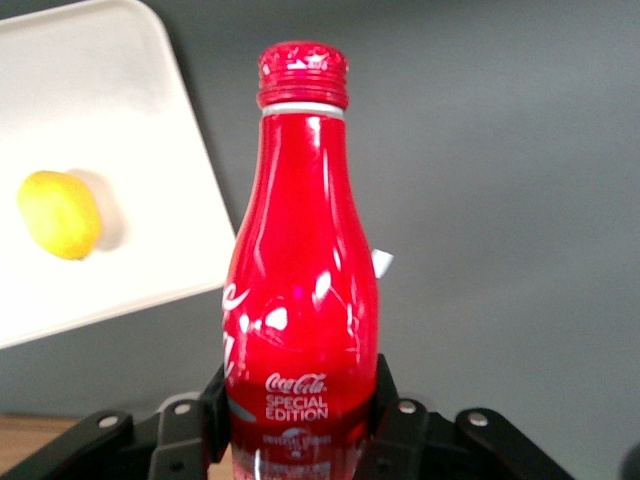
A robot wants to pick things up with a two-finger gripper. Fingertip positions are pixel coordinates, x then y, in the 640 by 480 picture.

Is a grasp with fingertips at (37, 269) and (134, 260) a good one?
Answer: No

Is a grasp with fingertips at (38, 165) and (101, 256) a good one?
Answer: Yes

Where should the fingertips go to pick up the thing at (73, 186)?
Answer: [[18, 228], [117, 196]]

